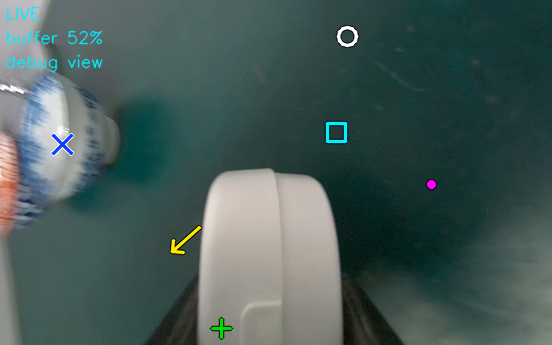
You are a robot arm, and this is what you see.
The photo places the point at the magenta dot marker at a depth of 11.6 centimetres.
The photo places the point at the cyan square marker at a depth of 13.9 centimetres.
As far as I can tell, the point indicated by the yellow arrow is 22.2 centimetres from the camera.
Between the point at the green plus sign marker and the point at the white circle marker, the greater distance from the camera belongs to the point at the white circle marker.
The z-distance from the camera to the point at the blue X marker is 21.1 centimetres.
